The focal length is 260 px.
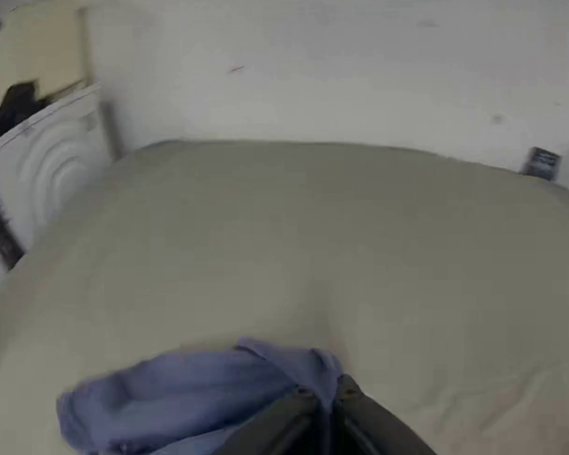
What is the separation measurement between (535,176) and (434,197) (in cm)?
73.3

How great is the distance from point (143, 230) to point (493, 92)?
1168 mm

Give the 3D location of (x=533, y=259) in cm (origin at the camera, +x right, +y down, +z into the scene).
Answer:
(53.7, 4.9, 39.6)

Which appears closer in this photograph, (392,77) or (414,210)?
(414,210)

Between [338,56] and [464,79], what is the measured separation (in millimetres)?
443

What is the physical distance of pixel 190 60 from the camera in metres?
0.866

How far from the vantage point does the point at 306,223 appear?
0.517m

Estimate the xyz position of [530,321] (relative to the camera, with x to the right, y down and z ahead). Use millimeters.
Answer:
(407, 145, 286)

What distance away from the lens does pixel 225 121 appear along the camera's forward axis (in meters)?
0.992

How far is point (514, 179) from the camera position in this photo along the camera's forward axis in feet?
2.374

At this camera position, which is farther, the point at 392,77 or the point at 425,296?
the point at 392,77

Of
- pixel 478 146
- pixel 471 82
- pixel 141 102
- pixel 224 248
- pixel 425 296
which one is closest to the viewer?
pixel 425 296

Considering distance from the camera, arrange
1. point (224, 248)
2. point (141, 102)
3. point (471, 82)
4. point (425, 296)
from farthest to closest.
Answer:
point (141, 102) → point (471, 82) → point (224, 248) → point (425, 296)

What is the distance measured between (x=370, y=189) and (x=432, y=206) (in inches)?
6.17

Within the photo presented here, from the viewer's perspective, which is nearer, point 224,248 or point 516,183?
point 224,248

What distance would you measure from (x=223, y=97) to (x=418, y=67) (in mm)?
700

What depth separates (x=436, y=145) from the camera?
0.864 meters

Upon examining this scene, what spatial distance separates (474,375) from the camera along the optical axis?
0.244 m

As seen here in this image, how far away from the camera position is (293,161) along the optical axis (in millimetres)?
782

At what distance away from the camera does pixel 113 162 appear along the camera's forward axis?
105.8 centimetres

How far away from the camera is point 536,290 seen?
0.333 meters

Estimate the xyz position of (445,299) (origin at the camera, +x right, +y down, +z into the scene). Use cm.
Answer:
(25.0, 10.9, 34.7)

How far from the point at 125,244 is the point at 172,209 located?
0.454 feet
